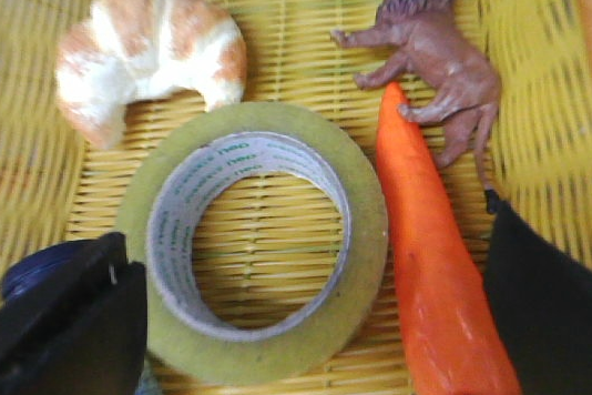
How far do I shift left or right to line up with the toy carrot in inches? 2.1 inches right
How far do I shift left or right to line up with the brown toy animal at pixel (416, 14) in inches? 2.0 inches right
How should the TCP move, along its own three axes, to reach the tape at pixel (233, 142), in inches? 1.3 inches left, 0.9 inches down, 4.9 inches forward
